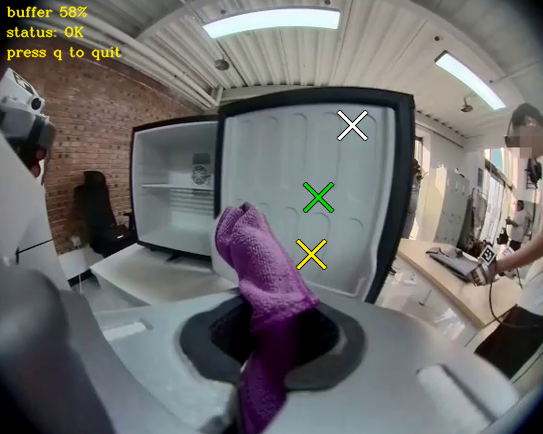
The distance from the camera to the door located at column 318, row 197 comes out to 23.8 centimeters.
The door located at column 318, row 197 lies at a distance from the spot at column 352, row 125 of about 13.5 centimeters.
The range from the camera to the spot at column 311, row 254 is 26.2 centimeters.
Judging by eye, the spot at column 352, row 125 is 18.7 centimeters from the camera.
